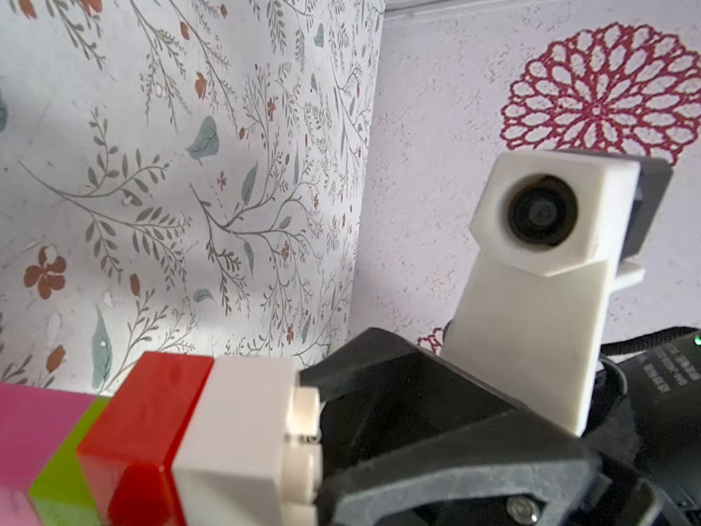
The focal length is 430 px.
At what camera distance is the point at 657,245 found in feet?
2.173

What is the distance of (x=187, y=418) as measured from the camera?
3.33 inches

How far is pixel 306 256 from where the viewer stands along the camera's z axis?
1.384 ft

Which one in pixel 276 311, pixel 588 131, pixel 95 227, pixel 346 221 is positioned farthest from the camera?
pixel 588 131

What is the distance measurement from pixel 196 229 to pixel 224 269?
41 mm

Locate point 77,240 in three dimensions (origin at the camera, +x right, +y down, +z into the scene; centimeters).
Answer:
(-9.8, -0.9, 13.9)

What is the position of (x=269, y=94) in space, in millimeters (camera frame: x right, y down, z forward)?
(-59, -111, 311)

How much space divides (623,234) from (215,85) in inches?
7.51

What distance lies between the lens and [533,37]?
715mm

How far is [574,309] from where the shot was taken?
149 mm

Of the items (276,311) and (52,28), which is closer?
(52,28)

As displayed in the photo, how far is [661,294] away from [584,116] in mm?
233

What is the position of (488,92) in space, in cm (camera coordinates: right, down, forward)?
(18.1, -22.4, 71.8)

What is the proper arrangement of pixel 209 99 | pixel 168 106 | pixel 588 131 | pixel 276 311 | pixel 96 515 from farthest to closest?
1. pixel 588 131
2. pixel 276 311
3. pixel 209 99
4. pixel 168 106
5. pixel 96 515

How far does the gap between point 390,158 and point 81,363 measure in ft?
2.092

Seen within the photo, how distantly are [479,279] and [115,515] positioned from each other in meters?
0.133

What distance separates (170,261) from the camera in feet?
0.655

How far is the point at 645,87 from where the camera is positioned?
2.248 ft

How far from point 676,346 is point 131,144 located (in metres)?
0.233

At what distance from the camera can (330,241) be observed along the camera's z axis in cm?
51.2

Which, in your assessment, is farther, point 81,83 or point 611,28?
point 611,28

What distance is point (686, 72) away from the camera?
67.9 centimetres

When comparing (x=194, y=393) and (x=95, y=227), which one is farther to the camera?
(x=95, y=227)
